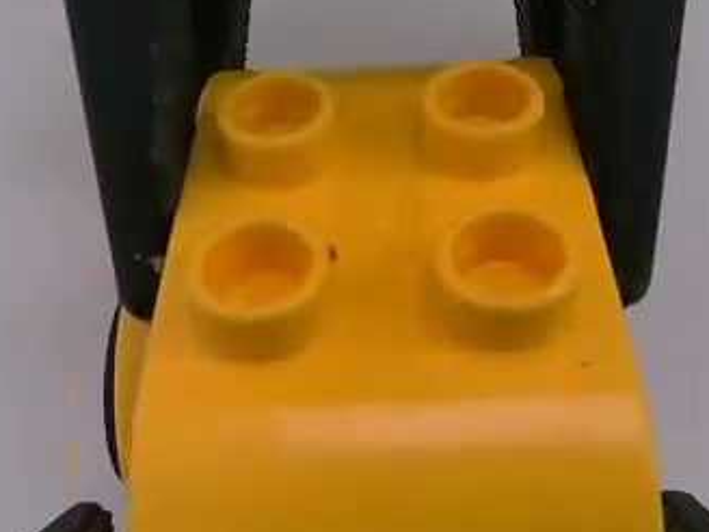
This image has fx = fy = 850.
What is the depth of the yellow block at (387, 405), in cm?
5.5
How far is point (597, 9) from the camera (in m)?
0.07
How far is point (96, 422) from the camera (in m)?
0.12
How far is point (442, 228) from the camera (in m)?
0.06
